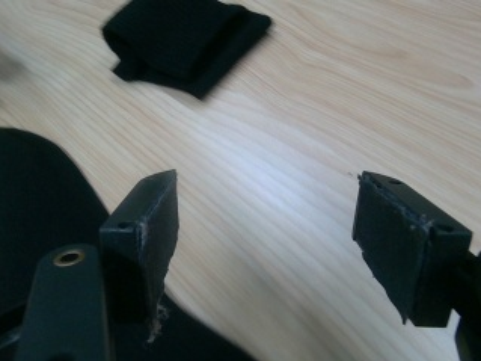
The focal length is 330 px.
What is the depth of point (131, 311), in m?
0.073
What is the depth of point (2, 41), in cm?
27.5
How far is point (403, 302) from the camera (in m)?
0.075
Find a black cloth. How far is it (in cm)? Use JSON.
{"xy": [178, 41], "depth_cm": 21.1}
